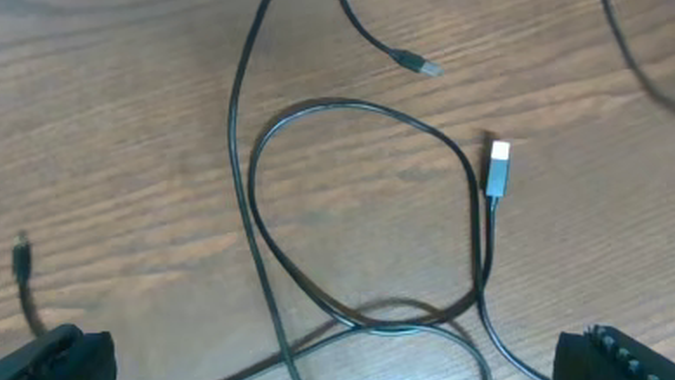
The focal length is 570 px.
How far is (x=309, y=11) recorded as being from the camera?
17.29 inches

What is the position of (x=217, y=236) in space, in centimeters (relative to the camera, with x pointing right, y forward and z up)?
(-8.6, 40.6, -3.3)

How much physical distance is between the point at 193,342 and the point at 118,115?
0.575ft

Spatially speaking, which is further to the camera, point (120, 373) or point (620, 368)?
point (120, 373)

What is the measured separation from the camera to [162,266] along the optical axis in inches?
15.79

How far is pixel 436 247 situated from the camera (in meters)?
0.410

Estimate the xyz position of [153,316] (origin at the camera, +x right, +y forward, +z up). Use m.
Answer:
(-0.128, 0.395, -0.087)

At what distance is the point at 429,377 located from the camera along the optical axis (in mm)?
395

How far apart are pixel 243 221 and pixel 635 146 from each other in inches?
11.88

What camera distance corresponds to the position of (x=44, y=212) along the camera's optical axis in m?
0.404

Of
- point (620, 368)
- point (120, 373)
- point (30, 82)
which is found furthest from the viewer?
point (30, 82)

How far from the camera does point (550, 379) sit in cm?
39.6

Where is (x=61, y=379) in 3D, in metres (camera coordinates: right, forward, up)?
(-0.041, 0.085, -0.028)

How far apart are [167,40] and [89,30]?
6.2 centimetres

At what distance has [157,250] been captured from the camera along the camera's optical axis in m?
0.403

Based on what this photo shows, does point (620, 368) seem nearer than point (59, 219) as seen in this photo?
Yes

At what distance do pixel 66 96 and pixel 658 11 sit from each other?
47.3 centimetres

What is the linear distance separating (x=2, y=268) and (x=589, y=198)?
0.427m

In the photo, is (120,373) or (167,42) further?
(167,42)

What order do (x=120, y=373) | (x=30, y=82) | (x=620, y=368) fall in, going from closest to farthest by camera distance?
(x=620, y=368)
(x=120, y=373)
(x=30, y=82)

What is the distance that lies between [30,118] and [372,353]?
303 mm

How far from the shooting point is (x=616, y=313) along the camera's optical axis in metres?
0.407

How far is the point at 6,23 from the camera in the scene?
1.408 feet
